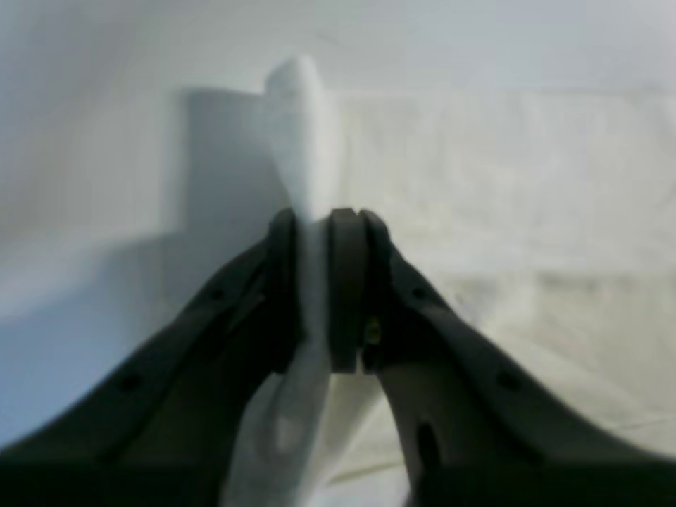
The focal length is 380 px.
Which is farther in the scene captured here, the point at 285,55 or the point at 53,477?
the point at 285,55

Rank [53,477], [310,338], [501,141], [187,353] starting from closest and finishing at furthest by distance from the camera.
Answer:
[53,477] < [187,353] < [310,338] < [501,141]

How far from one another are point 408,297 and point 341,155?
6.9cm

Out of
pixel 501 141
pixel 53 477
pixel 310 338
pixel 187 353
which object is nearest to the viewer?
pixel 53 477

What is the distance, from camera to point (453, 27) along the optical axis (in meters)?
0.159

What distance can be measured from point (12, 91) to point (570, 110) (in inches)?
8.20

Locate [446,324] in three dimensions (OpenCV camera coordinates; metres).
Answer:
(0.021, 0.014, 0.075)

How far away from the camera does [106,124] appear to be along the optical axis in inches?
4.35

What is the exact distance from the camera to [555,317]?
6.11 inches

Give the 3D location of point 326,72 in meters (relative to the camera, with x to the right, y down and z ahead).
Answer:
(-0.004, -0.065, 0.137)

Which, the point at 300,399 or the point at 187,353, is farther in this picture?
the point at 300,399

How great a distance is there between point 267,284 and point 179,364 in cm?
2.9

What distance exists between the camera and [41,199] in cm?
10.2

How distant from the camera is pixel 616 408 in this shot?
15.9cm

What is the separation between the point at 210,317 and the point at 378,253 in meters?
0.043

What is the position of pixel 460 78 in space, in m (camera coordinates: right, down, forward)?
(0.049, -0.071, 0.157)

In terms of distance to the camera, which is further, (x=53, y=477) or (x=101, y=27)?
(x=101, y=27)

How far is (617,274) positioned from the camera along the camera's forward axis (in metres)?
0.169

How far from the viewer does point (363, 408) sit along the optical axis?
122 mm

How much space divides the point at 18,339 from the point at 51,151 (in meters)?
0.052

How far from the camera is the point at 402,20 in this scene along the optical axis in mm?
152

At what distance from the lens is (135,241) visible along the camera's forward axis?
10.8 centimetres
